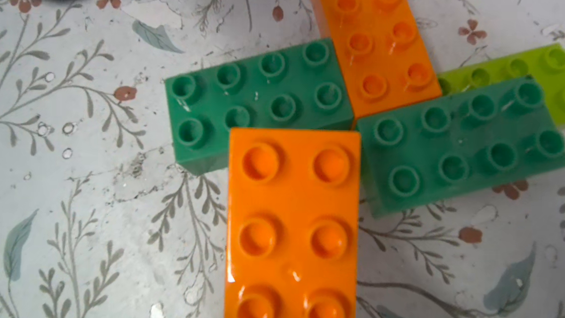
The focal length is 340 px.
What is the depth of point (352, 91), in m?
0.122
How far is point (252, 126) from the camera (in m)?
0.122
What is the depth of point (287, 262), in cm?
8.7
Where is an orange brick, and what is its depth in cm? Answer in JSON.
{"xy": [291, 250], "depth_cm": 8.7}
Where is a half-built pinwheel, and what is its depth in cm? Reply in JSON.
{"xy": [375, 30], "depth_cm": 12.7}
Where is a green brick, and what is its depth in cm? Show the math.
Position in the image: (257, 93)
Opposite edges: (171, 129), (344, 83)
Apparent size = sqrt((344 - 171)^2 + (129 - 83)^2) = 179 px
Actual size: about 6.3 cm
Distance from the camera = focal length * actual size / apparent size = 340 * 6.3 / 179 = 12.0 cm
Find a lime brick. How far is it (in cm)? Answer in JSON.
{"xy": [555, 79], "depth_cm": 13.7}
